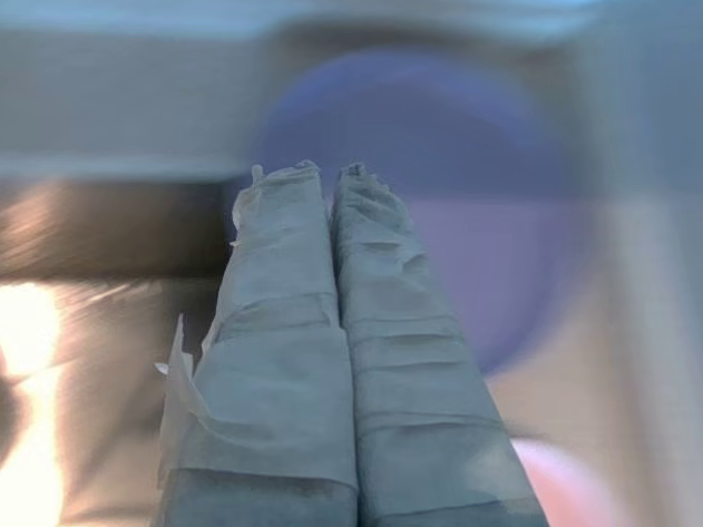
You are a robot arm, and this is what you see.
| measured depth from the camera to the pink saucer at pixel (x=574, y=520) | 0.41m |
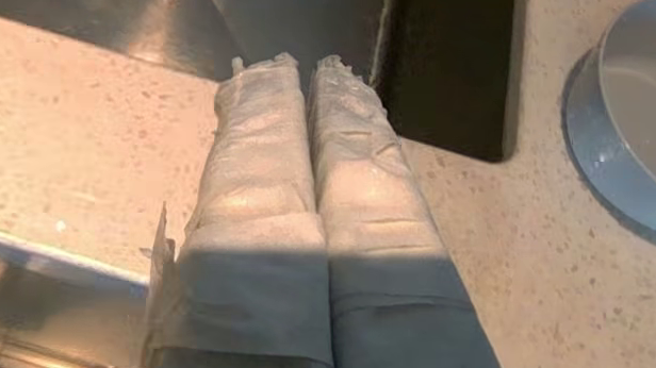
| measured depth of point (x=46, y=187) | 0.28m |
